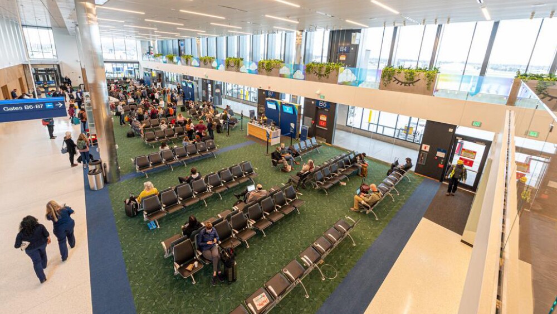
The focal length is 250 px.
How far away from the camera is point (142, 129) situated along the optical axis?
49.9 ft

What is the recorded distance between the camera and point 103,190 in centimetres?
930

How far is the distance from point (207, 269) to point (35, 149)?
41.0 feet

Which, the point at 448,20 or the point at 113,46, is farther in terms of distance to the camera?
the point at 113,46

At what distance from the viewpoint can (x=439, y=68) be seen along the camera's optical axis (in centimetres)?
1045

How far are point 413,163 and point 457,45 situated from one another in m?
6.23

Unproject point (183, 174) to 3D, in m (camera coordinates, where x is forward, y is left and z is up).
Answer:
(10.85, 4.06, -0.74)

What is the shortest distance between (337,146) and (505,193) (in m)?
12.5

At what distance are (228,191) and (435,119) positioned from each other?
9141mm

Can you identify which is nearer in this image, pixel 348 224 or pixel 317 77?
pixel 348 224

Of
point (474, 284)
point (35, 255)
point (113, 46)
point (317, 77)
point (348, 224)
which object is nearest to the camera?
point (474, 284)

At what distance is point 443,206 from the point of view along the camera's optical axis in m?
9.56

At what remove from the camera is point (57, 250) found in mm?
6340

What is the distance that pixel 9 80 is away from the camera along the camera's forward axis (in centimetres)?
1702

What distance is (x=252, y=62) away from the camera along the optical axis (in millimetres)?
18766

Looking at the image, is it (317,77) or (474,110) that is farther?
(317,77)

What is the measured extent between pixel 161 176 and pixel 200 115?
386 inches

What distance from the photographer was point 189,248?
5.79 m

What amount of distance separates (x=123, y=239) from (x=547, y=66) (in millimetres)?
16495

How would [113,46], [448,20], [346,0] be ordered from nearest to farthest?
[346,0] < [448,20] < [113,46]

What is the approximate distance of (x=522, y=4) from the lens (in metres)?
7.61

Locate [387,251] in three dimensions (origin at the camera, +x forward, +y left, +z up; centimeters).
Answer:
(700, -302, -260)

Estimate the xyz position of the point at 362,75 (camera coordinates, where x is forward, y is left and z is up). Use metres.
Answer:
(12.60, -4.19, 4.04)
